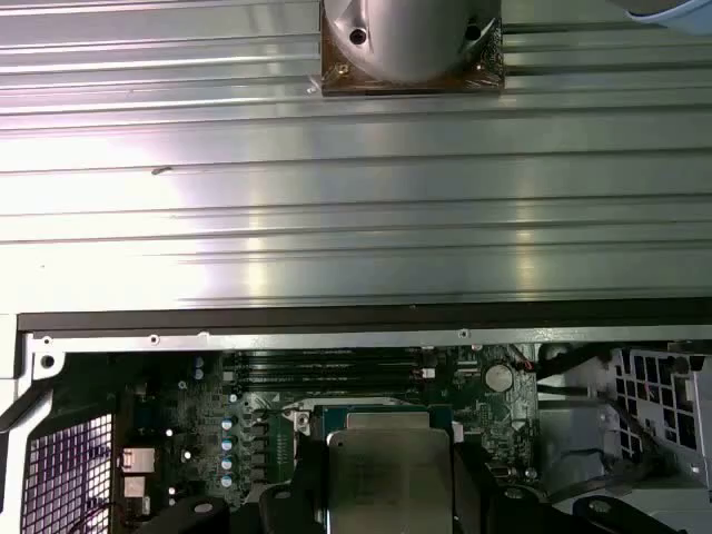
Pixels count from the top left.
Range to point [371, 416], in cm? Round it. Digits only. 15
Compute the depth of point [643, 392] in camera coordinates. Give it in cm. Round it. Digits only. 30
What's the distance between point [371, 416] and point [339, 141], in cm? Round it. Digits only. 29
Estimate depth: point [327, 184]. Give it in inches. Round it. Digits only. 15
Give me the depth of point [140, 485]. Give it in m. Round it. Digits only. 0.31
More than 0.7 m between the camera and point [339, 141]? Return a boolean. false
